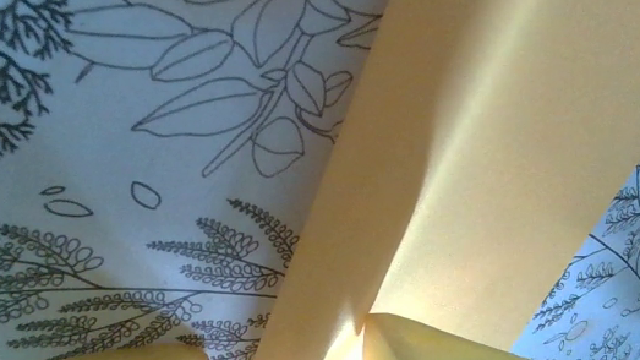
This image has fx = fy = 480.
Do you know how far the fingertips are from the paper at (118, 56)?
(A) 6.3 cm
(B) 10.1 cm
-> A
